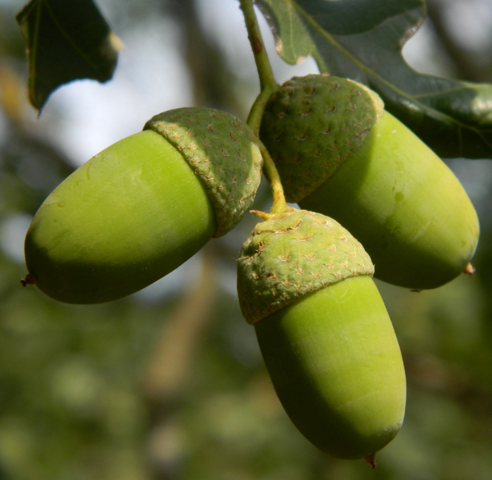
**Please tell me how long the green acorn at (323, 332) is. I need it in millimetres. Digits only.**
29

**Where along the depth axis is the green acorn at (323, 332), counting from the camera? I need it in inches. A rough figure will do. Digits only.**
4

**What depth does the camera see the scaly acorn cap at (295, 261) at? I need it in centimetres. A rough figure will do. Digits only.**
9

